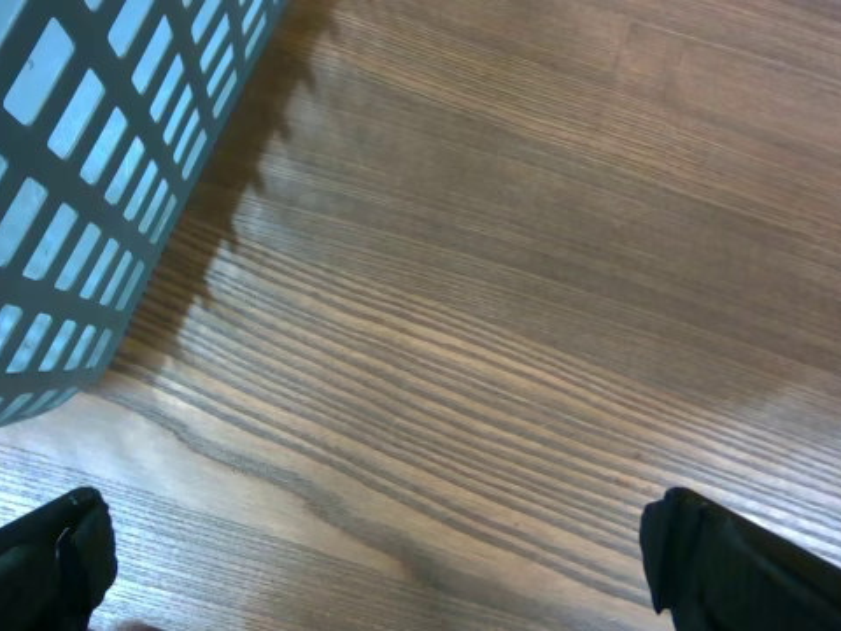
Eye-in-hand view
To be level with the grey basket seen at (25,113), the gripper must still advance 86mm.
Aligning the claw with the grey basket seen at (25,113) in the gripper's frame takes 95mm to the left and 55mm up.
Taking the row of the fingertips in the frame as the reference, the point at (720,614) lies below it.
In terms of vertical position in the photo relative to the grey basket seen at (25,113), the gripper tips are further down.
